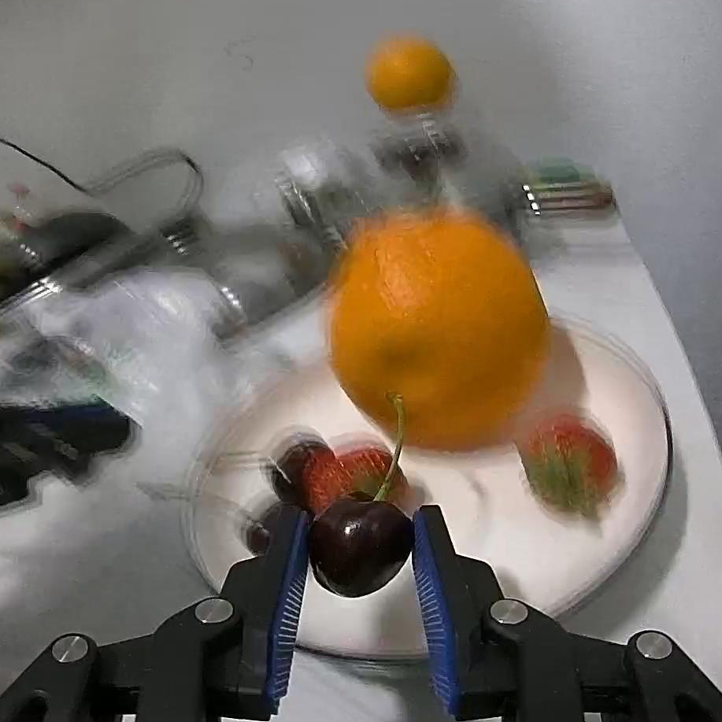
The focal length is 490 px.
Which is the wider of the two in real life, the orange at (437, 309) or the dark cherry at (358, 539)?
Answer:
the orange
Someone wants to drag the white plate at (546, 560) to the dark cherry. Do they drag it right or left in the picture?
Answer:
left
To bring the orange at (437, 309) to the white plate at (546, 560), should the robot move it toward the left or the right side of the image?
Answer:
right
Starting at the white plate at (546, 560) in the picture, would you move down or up to reach the orange at (437, 309)?
Answer:
up
